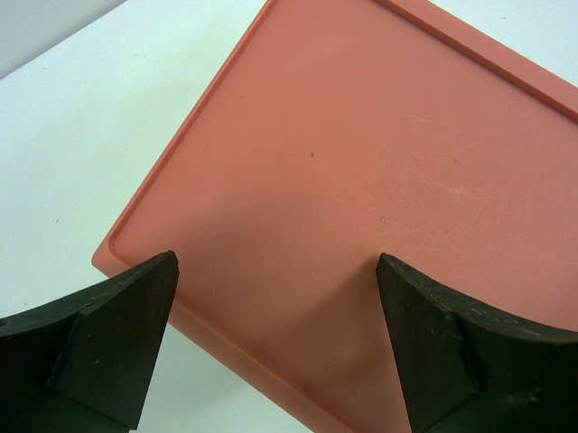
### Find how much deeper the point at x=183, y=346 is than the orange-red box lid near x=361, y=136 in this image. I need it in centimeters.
Approximately 14.4 cm.

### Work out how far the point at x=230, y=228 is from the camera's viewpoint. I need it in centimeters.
Approximately 16.0 cm.

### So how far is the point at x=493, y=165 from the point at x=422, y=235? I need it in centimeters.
Approximately 4.3 cm.

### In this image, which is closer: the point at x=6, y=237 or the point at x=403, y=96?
The point at x=403, y=96.

